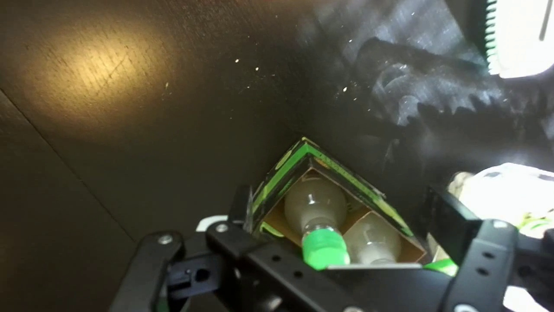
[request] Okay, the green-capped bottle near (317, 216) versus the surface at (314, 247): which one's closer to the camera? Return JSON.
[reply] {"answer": "surface at (314, 247)"}
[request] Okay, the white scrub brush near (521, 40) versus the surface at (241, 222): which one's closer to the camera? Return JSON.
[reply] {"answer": "surface at (241, 222)"}
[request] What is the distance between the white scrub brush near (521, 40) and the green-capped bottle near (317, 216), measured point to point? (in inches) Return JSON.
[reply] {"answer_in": 8.5}
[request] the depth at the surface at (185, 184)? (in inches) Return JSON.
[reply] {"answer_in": 13.8}
